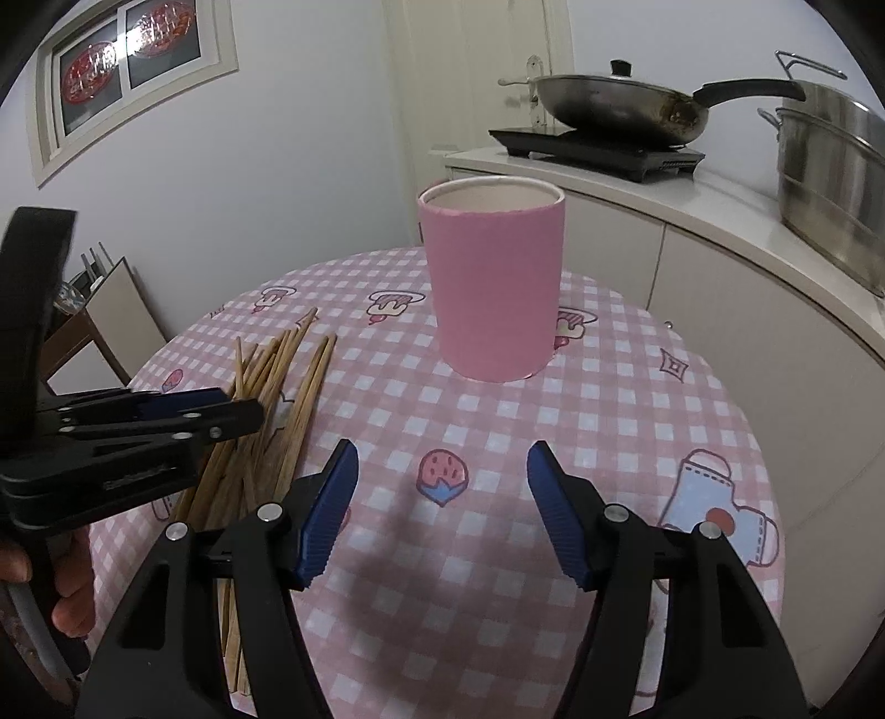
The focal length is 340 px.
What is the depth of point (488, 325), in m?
0.18
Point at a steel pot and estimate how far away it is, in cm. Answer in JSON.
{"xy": [656, 115], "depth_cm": 31.4}
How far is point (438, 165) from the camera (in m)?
1.30
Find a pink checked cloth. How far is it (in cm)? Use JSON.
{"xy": [443, 608], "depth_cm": 11.7}
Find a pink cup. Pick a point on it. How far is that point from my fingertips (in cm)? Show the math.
Where the fingertips would meet: pixel (443, 455), depth: about 12.9 cm
Pink cup: pixel (493, 233), depth: about 14.7 cm
Forward = object depth - fingertip depth = 14.7 - 12.9 = 1.8 cm
Right of the fingertips: about 2.3 cm
Down from the fingertips: about -9.4 cm
Total distance = sqrt(forward^2 + right^2 + down^2) = sqrt(1.8^2 + 2.3^2 + (-9.4)^2) = 9.8 cm
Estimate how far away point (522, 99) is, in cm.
79.4
